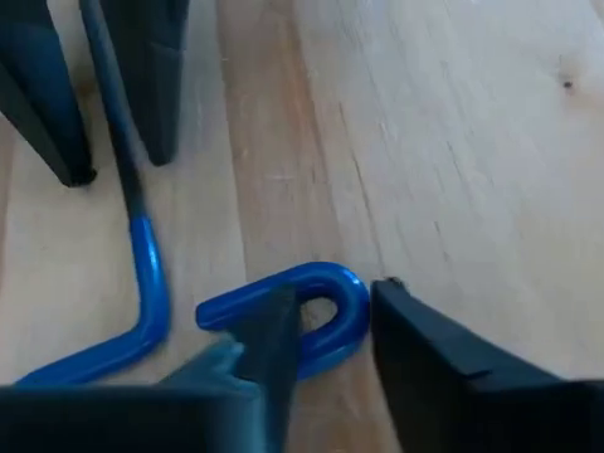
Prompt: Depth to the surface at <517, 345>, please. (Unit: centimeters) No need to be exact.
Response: 8 centimeters.

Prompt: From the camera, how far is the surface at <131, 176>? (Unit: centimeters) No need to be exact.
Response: 10 centimeters.

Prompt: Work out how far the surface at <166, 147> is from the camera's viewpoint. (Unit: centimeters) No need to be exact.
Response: 10 centimeters.

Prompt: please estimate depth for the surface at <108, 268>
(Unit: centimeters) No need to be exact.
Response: 9 centimeters.

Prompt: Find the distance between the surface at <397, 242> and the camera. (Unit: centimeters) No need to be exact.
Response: 9 centimeters.

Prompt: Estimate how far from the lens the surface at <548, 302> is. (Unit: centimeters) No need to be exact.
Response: 8 centimeters.

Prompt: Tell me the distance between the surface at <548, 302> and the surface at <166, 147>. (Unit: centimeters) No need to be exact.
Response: 9 centimeters.

